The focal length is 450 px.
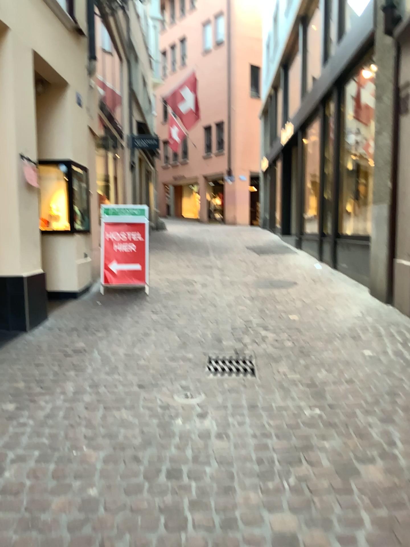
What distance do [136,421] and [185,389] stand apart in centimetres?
50

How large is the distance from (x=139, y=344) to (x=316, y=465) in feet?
6.78

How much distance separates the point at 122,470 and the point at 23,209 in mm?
3026

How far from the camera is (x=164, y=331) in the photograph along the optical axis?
165 inches

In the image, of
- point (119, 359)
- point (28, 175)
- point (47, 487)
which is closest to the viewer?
point (47, 487)

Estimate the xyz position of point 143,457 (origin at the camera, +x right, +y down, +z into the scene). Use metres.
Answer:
(-0.29, 0.90, 2.16)

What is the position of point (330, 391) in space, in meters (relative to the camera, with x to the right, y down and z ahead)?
(0.79, 0.77, 2.84)

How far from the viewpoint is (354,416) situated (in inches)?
98.2

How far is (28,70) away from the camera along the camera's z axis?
14.3 feet

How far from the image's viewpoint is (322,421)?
2471mm

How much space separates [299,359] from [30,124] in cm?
333

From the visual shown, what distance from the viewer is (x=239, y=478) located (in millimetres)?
2002

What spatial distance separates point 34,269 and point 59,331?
2.56 feet

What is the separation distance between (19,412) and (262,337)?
2121 millimetres

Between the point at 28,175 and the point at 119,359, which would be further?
the point at 28,175

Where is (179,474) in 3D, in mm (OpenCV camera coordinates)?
(-111, 926, 2029)

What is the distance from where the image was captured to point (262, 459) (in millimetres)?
2143

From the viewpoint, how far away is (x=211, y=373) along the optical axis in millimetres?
3195

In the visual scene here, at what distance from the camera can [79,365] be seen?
131 inches

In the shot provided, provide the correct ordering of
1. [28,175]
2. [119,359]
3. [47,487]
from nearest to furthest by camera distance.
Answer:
[47,487], [119,359], [28,175]

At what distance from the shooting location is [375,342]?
3.72 m
